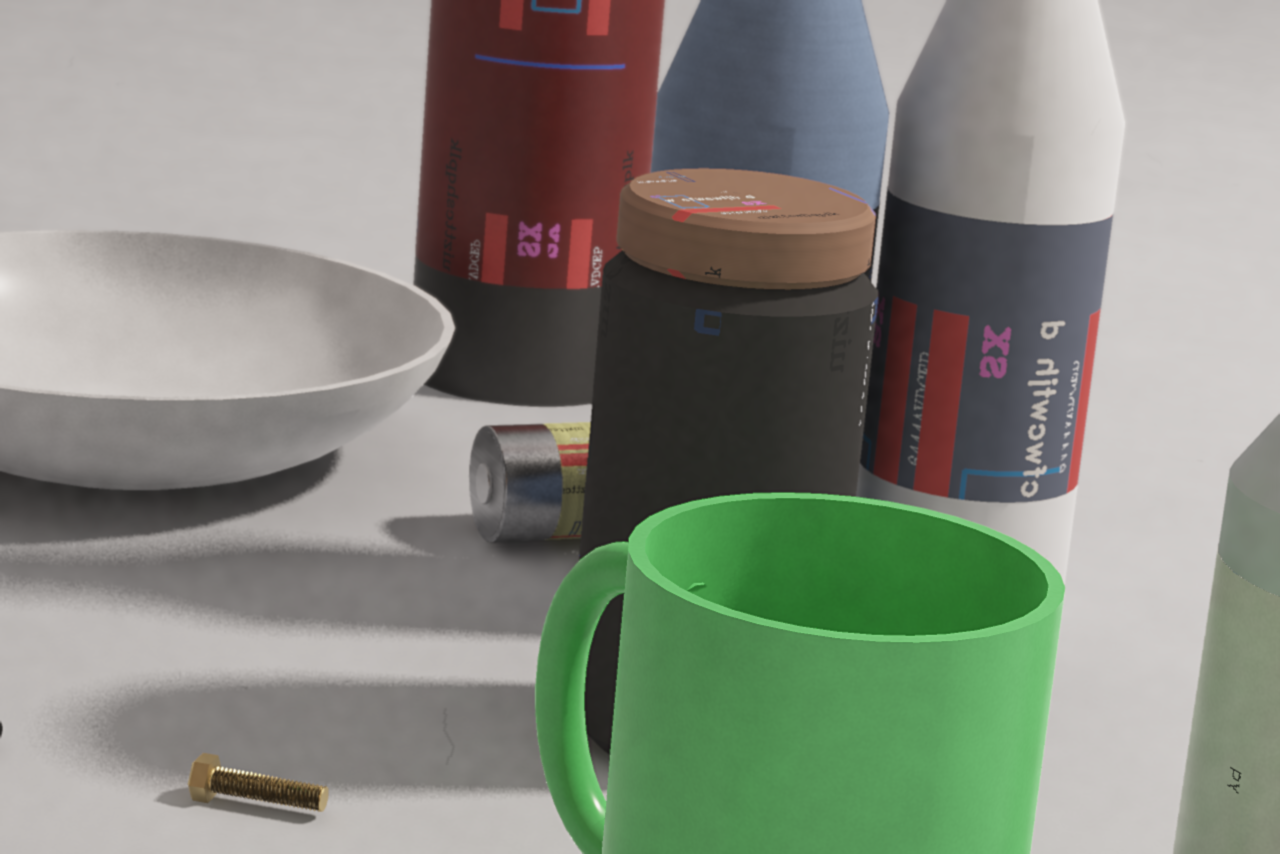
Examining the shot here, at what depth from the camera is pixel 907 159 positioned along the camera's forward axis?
30.50 inches

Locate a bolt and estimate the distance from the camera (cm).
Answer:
(251, 786), 65.6 cm

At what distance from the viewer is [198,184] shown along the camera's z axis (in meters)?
1.247

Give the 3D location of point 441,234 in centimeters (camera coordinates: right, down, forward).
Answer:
(-6.4, -6.2, 97.0)

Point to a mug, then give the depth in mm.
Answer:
(805,700), 505 mm

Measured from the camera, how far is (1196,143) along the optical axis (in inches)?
60.25

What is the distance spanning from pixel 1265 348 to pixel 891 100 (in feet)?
1.571

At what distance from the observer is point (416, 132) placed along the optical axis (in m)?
1.390

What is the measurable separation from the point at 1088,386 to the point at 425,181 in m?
0.272

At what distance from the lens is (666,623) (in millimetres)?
518

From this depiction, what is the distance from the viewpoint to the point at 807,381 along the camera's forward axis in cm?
66.4

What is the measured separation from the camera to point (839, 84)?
0.745 metres

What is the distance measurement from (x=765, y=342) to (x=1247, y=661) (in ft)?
0.455

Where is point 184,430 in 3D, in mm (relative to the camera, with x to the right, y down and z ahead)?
(-123, 1, 808)

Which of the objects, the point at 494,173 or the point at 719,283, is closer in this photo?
the point at 719,283

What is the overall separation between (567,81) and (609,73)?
1.5cm

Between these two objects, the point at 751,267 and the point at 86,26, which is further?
the point at 86,26

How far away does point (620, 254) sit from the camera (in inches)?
26.93

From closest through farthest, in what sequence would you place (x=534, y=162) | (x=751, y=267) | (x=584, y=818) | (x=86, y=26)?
1. (x=584, y=818)
2. (x=751, y=267)
3. (x=534, y=162)
4. (x=86, y=26)
